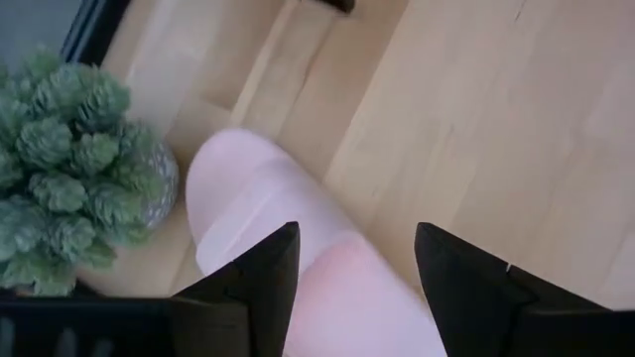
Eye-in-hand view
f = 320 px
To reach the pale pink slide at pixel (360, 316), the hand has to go right.
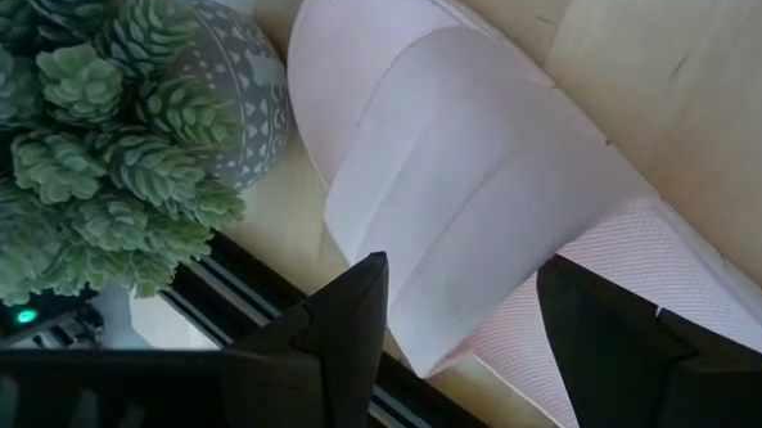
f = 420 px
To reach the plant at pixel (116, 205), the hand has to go left.
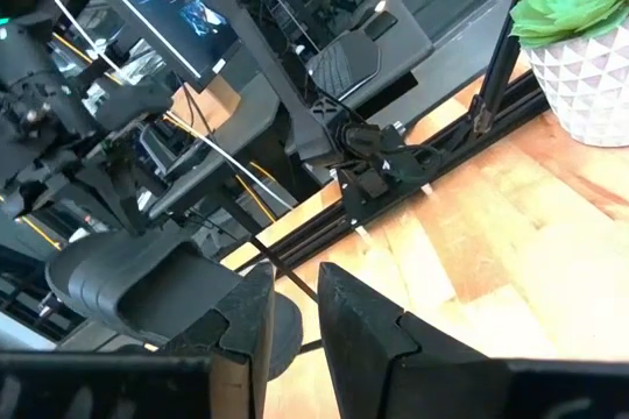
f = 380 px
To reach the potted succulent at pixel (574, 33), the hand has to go right.
